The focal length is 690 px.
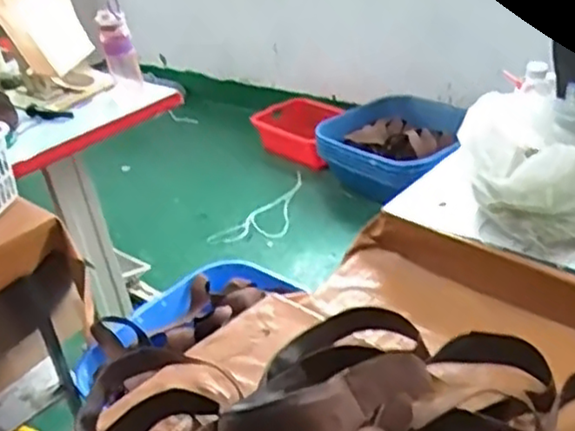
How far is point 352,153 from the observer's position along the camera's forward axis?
246.1cm

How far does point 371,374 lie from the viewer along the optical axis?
706 millimetres

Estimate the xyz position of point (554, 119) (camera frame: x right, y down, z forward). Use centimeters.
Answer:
(41.5, -14.9, 106.4)

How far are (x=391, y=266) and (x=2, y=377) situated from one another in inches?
39.96

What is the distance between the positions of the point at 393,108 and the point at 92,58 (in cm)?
113.6

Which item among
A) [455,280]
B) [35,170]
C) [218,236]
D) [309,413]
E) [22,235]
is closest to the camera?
[309,413]

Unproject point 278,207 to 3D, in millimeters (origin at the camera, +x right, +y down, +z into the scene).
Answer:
(-31, -30, 2525)

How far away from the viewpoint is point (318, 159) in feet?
8.775

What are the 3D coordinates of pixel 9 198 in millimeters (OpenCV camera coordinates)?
(-541, -33, 1376)

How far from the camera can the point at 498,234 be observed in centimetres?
103.9

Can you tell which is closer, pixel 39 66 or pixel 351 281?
pixel 351 281

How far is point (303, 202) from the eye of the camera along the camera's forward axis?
100.29 inches

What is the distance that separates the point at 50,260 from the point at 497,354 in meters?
1.008

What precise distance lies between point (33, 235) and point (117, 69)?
536mm

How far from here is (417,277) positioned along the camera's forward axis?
1.111m

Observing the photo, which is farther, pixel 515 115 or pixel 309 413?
pixel 515 115

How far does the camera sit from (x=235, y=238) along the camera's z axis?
2367 mm

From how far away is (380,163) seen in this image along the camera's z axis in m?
2.387

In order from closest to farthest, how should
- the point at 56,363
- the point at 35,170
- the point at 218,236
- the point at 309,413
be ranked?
the point at 309,413
the point at 35,170
the point at 56,363
the point at 218,236

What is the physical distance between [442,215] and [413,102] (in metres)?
1.458

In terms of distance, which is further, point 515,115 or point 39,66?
point 39,66

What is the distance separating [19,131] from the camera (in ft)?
5.232

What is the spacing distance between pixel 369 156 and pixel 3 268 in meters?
1.406
